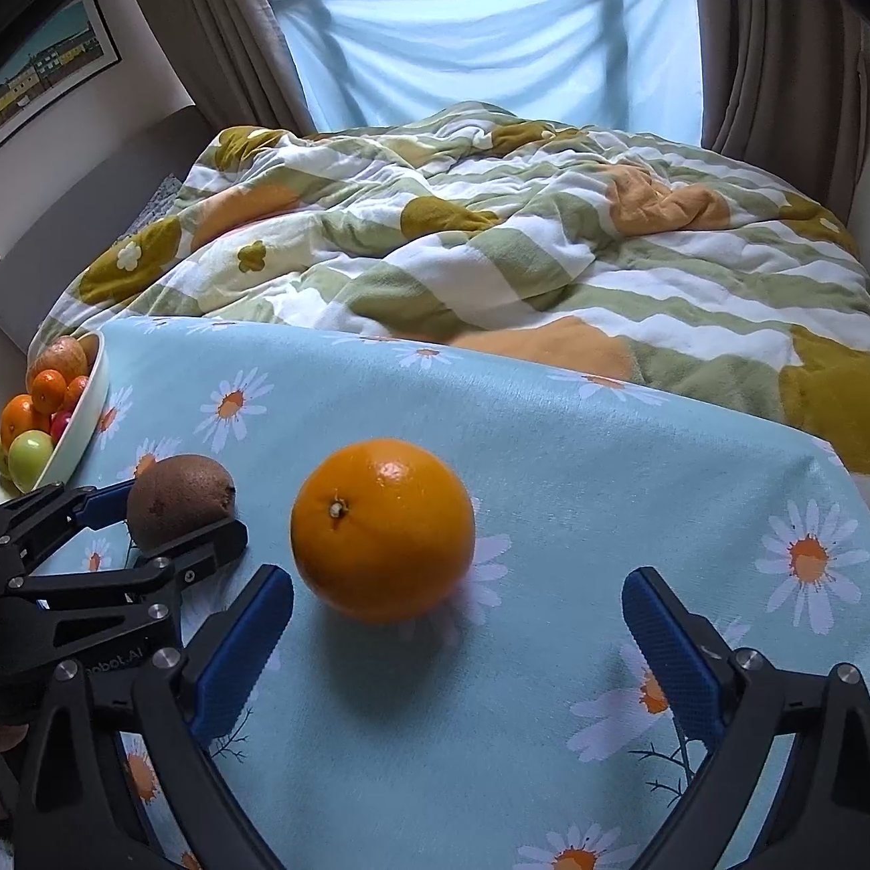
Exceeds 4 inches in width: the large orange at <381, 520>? no
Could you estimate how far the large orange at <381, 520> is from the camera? ~10.6 centimeters
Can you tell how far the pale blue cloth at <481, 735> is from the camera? ~11.3 centimeters
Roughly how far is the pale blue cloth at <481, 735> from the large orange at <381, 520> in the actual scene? ~8.1 centimeters
